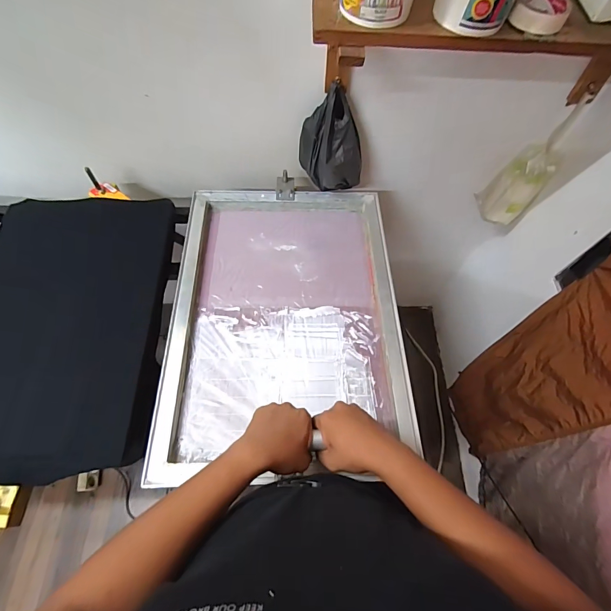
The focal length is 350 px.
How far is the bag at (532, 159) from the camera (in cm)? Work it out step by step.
Edge pixels: (478, 208), (590, 99)
Real size ≈ 41.6 cm
Size in the image = √((590 − 478)² + (208 − 99)²) = 156 px
Distance from the camera = focal length × real size ÷ size in the image = 350 × 41.6 ÷ 156 = 93.3 cm
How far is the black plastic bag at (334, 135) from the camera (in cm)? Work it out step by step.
Edge pixels: (334, 81), (346, 189)
Real size ≈ 25.2 cm
Size in the image = √((346 − 334)² + (189 − 81)²) = 109 px
Distance from the camera = focal length × real size ÷ size in the image = 350 × 25.2 ÷ 109 = 80.9 cm
